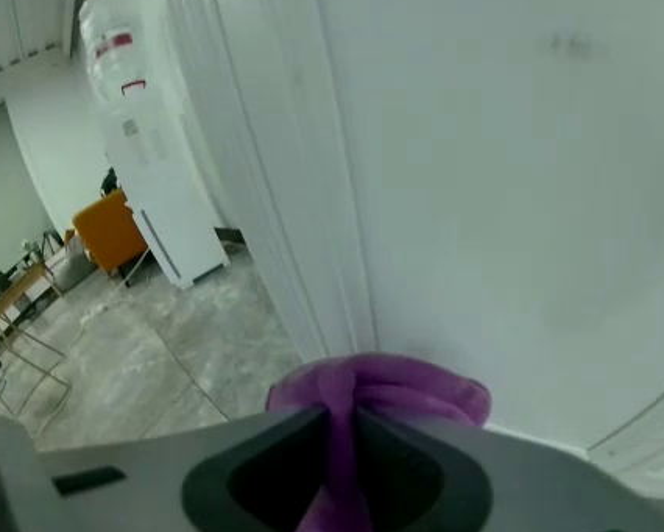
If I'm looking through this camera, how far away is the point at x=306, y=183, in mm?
116mm
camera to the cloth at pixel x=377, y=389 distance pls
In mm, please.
84mm
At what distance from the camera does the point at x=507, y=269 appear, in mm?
84mm
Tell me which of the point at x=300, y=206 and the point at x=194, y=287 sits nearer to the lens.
The point at x=300, y=206
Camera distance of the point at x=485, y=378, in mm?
124mm
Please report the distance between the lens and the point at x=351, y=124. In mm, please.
87mm
